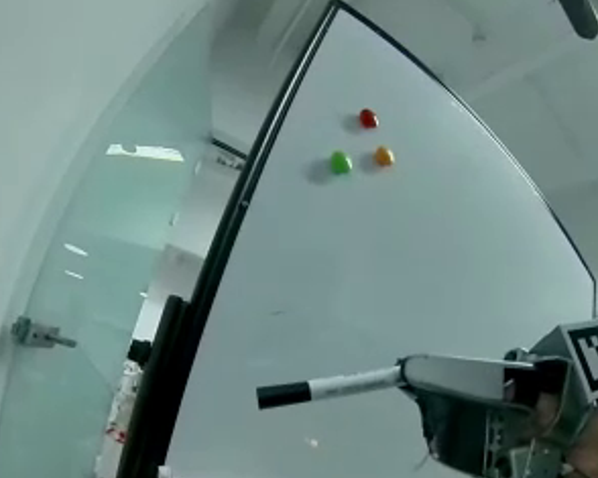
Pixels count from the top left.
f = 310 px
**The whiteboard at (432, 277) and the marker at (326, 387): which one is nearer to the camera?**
I'd say the marker.

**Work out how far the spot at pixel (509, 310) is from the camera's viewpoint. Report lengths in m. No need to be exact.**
That's 0.50 metres.

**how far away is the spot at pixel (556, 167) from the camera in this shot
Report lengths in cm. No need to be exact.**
Roughly 274 centimetres.

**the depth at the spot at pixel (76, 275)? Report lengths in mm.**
Somewhere near 898 millimetres.

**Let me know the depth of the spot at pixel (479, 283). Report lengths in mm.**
Its depth is about 471 millimetres.

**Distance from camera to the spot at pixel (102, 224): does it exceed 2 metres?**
No.

